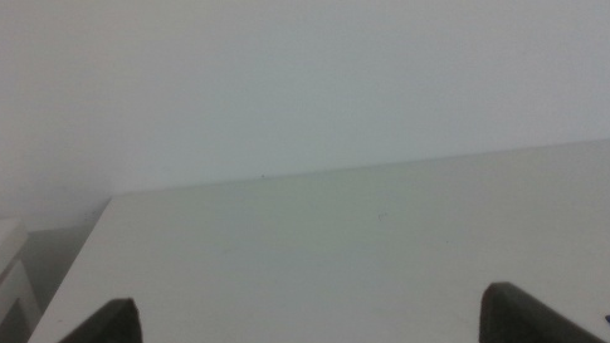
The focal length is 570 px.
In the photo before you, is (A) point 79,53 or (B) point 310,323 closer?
(B) point 310,323

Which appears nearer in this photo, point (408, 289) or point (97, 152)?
point (408, 289)

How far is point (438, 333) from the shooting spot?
0.38 meters

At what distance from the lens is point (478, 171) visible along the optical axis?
2.028 feet

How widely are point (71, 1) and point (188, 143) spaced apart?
0.18 metres

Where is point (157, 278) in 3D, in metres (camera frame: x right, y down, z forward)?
(-0.127, 0.092, 0.487)

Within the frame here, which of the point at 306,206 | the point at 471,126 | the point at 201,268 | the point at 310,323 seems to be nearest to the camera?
the point at 310,323

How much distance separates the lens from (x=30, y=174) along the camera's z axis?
0.64 meters

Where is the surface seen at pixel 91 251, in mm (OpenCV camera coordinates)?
(-205, 77, 545)

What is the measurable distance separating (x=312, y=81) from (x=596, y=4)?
303 mm

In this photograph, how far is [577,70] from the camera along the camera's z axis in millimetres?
625

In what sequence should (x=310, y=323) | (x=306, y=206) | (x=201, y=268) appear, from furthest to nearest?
(x=306, y=206) → (x=201, y=268) → (x=310, y=323)

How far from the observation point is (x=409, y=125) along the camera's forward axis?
634 mm

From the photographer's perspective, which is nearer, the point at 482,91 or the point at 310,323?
the point at 310,323

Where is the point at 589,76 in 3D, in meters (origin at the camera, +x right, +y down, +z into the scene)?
(0.309, -0.104, 0.628)

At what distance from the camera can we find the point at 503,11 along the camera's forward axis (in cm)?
59.4

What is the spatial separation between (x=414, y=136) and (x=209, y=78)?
234 millimetres

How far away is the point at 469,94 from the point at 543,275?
255 millimetres

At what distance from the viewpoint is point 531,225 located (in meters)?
0.50

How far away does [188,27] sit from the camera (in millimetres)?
580

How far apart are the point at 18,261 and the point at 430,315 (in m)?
0.44

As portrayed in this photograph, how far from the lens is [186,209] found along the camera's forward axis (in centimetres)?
61.1

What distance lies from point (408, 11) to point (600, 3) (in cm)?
20.1
